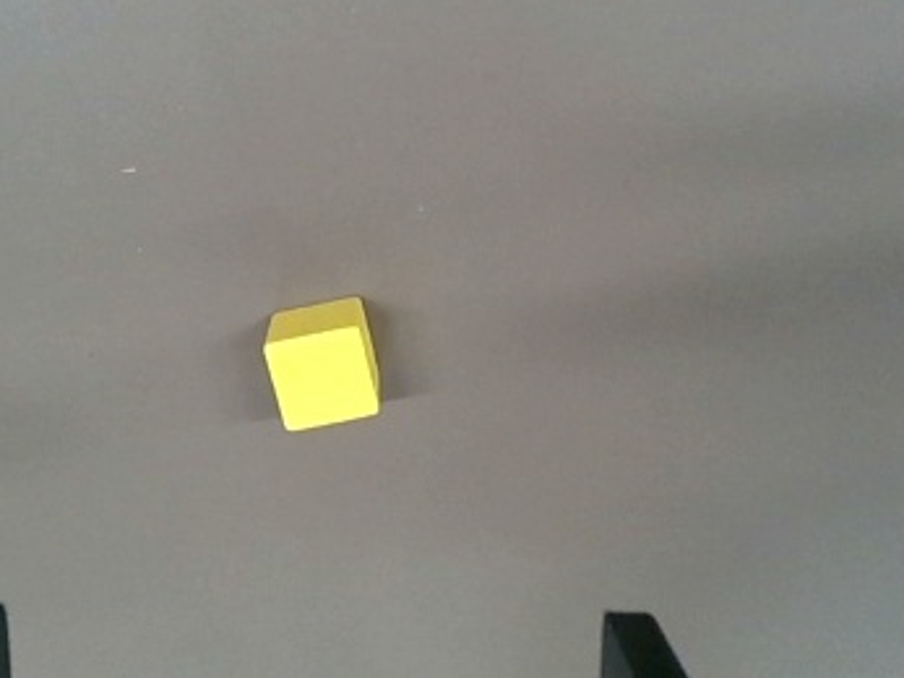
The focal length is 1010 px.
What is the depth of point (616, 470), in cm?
58.0
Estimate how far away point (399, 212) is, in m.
0.535
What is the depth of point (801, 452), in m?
0.577
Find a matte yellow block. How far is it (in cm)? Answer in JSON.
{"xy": [319, 350], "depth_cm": 50.2}
